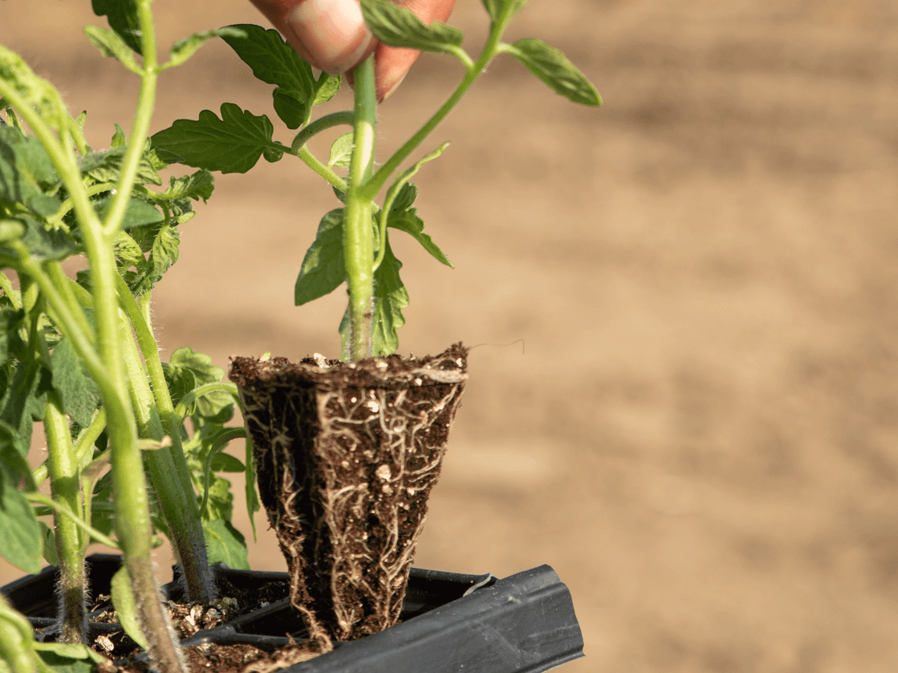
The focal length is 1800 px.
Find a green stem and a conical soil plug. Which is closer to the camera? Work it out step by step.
Green stem: pixel (172, 461), depth ≈ 37.8 cm
Conical soil plug: pixel (348, 476), depth ≈ 34.3 cm
Depths: 34.3 < 37.8
Answer: conical soil plug
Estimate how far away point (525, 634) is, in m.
0.346
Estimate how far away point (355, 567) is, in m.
0.348
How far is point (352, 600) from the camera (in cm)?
35.1
